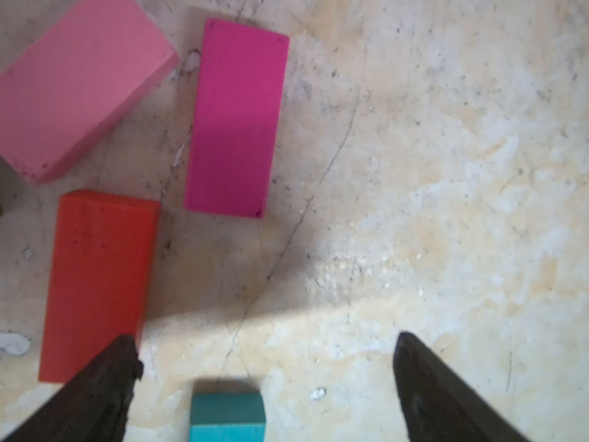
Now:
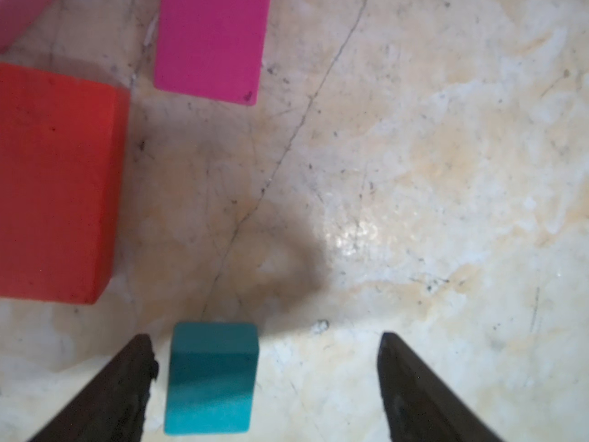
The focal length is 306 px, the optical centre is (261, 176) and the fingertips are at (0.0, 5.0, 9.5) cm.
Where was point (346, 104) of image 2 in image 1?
[337, 204]
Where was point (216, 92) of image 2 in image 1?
[233, 210]
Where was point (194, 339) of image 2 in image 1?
[209, 408]
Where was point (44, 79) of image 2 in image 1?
[96, 201]
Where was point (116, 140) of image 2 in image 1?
[148, 242]
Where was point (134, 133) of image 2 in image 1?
[162, 235]
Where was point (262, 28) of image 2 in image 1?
[269, 161]
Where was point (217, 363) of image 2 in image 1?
[228, 430]
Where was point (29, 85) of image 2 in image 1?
[84, 206]
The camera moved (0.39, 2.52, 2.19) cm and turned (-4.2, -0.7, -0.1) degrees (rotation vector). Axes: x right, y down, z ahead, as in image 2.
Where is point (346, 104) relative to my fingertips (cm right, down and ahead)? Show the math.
Match in image 1: (337, 204)
Lens distortion: small, but non-square pixels can throw off triangulation
Depth: about 10.7 cm
Right of the camera = (x - centre x) * depth / focal length = (346 - 261) * 10.7 / 306 = 3.0 cm
Down from the camera = (y - centre y) * depth / focal length = (104 - 176) * 10.7 / 306 = -2.5 cm
Offset = (right, down, depth) - fingertips = (3.0, -2.5, 10.7) - (0.0, 5.0, 9.5) = (3.0, -7.5, 1.2) cm
If I closed now, would that point be between the fingertips? no
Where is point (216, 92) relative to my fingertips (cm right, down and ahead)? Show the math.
Match in image 1: (233, 210)
Lens distortion: small, but non-square pixels can throw off triangulation
Depth: about 8.5 cm
Right of the camera = (x - centre x) * depth / focal length = (216 - 261) * 8.5 / 306 = -1.2 cm
Down from the camera = (y - centre y) * depth / focal length = (92 - 176) * 8.5 / 306 = -2.3 cm
Offset = (right, down, depth) - fingertips = (-1.2, -2.3, 8.5) - (0.0, 5.0, 9.5) = (-1.2, -7.3, -1.0) cm
If I closed now, would that point be between the fingertips? no
